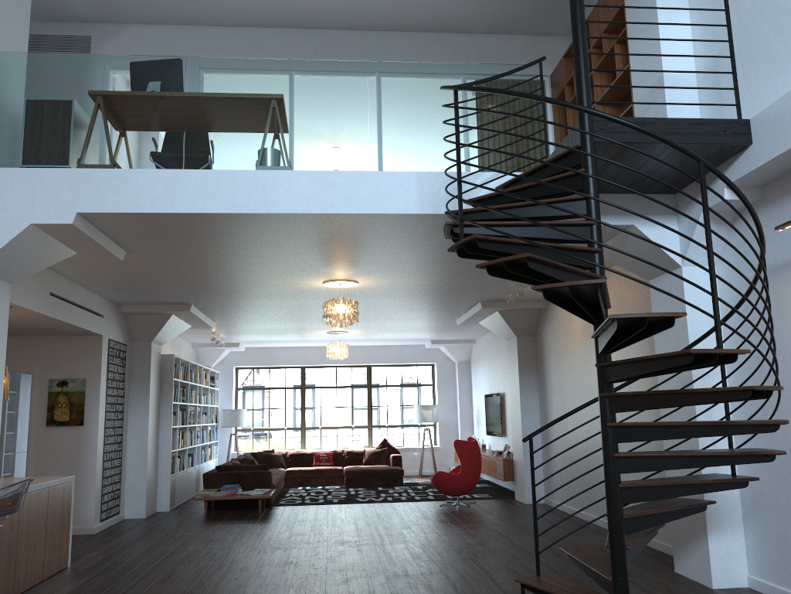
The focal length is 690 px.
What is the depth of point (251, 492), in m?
10.149
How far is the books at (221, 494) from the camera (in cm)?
1014.0
